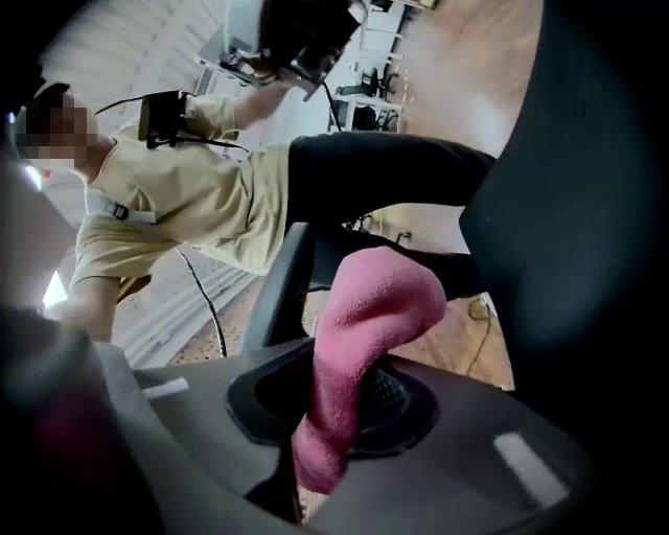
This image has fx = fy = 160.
Determine whether pixel column 252, row 251 is positioned at a distance of less than 830 millimetres from the camera.
Options: No | Yes
Answer: Yes
Say which is nearer to the lens: pixel column 273, row 120 or pixel column 216, row 222.
Options: pixel column 273, row 120 | pixel column 216, row 222
Answer: pixel column 216, row 222
Estimate how far from the lens pixel column 254, row 242 is.
Options: 1262 millimetres | 362 millimetres | 549 millimetres | 832 millimetres
Answer: 362 millimetres
